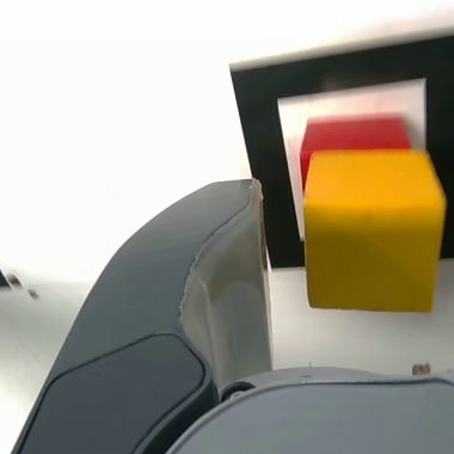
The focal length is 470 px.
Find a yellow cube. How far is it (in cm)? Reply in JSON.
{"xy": [373, 231], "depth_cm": 14.2}
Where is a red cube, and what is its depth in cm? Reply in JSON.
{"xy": [353, 134], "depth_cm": 18.5}
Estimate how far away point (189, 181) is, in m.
0.231
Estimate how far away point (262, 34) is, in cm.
19.1
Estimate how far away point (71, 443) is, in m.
0.061
